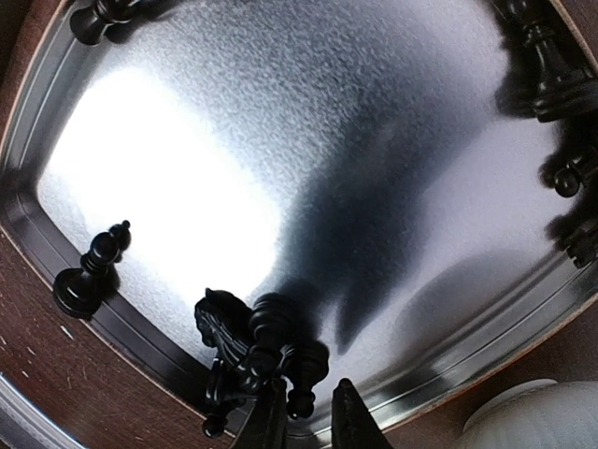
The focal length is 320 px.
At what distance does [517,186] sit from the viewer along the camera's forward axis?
74mm

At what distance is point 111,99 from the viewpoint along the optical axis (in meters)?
0.075

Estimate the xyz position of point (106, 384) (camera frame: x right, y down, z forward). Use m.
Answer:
(-0.107, 0.088, 0.133)

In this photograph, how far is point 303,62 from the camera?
0.069 m

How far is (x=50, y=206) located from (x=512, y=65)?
15.4 centimetres

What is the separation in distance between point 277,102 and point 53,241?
0.100 m

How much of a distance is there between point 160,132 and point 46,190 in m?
0.058

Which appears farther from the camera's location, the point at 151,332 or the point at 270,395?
the point at 151,332

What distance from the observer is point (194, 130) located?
0.077 m

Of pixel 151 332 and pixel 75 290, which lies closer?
pixel 75 290

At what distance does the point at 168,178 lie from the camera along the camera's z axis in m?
0.083

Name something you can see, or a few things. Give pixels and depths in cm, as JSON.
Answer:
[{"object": "metal tray", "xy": [280, 140], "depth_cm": 7.7}, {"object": "black knight", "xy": [222, 328], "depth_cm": 9.1}]

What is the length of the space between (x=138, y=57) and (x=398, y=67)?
68mm

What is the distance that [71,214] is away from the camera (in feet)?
0.302

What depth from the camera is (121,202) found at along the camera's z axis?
0.288 feet

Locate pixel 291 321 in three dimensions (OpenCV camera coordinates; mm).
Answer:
(-4, 30, 93)

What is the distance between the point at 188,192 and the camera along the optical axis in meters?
0.084

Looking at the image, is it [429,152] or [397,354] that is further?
[397,354]
